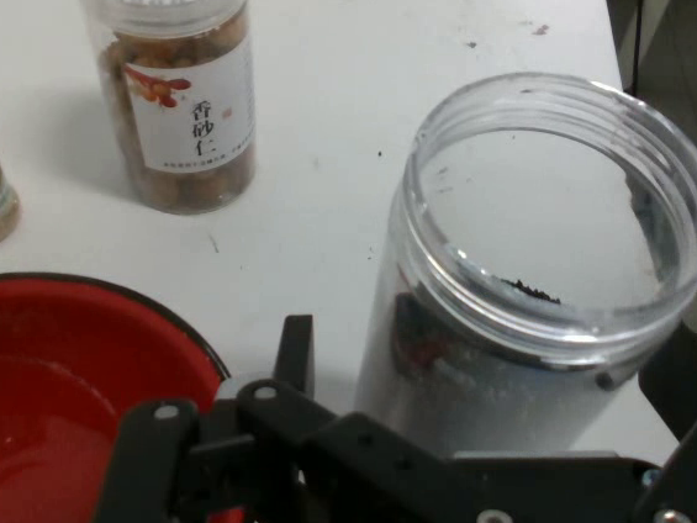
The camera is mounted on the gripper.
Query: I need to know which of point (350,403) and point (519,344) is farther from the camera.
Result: point (350,403)
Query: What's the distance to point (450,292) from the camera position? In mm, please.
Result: 143 mm
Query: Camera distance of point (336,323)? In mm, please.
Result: 325 mm
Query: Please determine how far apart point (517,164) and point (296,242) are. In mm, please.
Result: 194 mm
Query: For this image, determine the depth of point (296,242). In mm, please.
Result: 348 mm
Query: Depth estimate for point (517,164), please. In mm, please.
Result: 165 mm
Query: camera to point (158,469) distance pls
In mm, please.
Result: 112 mm
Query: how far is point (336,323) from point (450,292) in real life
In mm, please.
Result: 185 mm
